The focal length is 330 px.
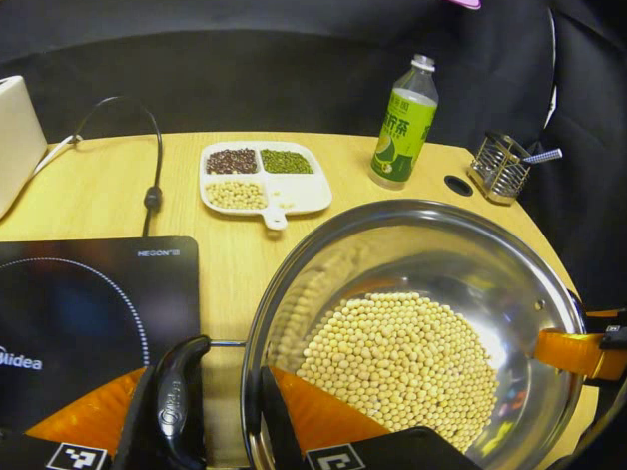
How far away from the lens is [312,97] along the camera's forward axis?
0.55m

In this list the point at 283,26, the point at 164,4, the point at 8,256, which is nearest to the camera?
the point at 8,256

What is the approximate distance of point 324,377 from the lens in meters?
0.19

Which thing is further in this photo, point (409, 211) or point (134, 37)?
point (134, 37)

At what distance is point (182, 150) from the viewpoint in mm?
409

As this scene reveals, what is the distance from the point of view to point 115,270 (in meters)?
0.20

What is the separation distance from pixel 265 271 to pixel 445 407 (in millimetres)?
202

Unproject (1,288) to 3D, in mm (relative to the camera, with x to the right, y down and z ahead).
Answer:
(-232, 50, 153)

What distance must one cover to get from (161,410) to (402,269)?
0.20m

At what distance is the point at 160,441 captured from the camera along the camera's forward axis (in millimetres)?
85

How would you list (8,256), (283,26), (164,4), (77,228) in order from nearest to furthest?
1. (8,256)
2. (77,228)
3. (164,4)
4. (283,26)

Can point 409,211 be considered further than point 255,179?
No

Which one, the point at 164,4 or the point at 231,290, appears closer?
the point at 231,290

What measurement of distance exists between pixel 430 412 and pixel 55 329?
0.26m

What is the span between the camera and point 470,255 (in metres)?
0.25

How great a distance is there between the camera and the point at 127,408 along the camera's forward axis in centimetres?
8.5

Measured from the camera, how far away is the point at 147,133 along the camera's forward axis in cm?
48.1

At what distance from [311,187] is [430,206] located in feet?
0.56

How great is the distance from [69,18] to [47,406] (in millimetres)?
584

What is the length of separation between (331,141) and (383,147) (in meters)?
0.13

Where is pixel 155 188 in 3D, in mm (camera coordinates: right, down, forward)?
(-172, -61, 318)

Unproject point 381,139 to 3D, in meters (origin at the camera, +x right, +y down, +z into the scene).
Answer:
(0.093, -0.134, 0.386)

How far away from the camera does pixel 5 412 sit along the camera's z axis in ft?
0.31
